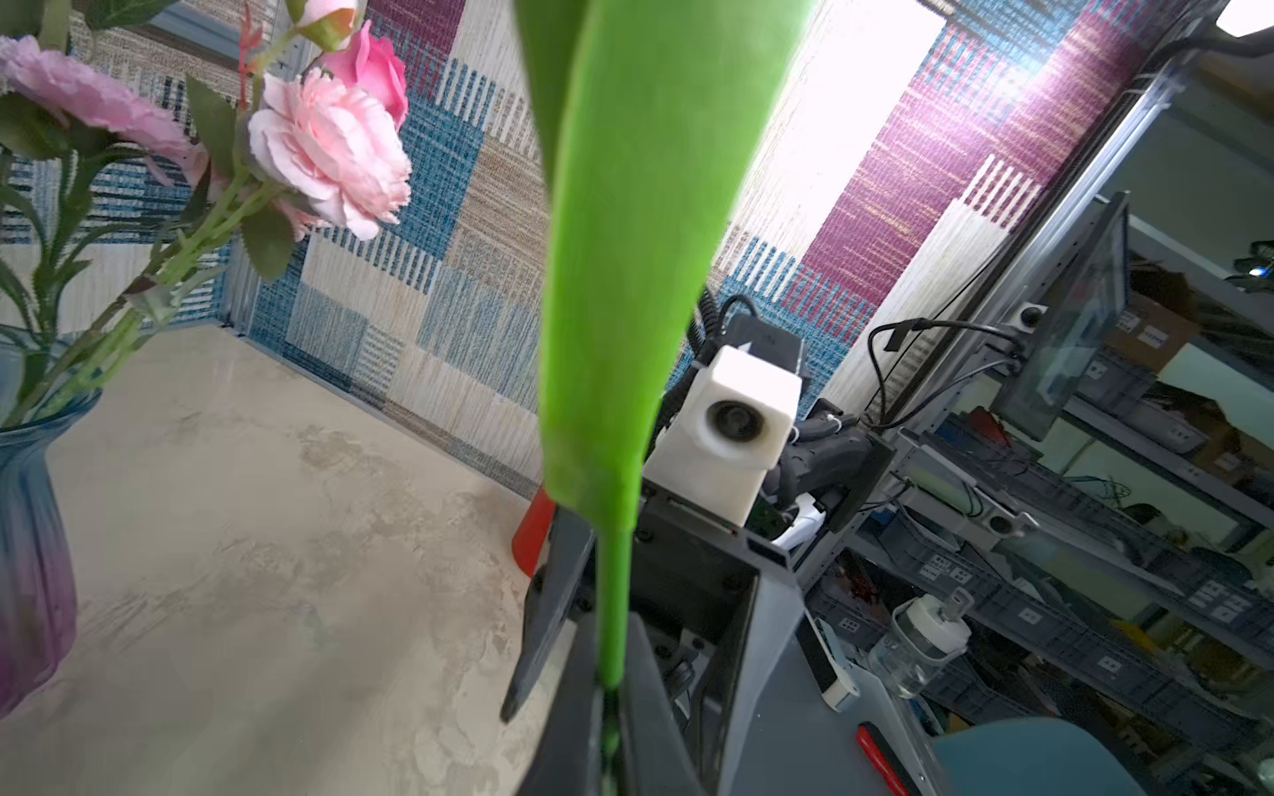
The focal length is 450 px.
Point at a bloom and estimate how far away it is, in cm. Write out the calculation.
Pixel: (324, 142)
Edge pixels: (305, 196), (363, 90)
Size in the image = sqrt((363 - 305)^2 + (196 - 90)^2) = 121 px
Real size ≈ 5.7 cm
Depth = focal length * real size / size in the image = 450 * 5.7 / 121 = 21.2 cm
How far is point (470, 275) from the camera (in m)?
0.711
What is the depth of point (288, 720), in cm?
35.5
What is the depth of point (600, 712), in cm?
6.8
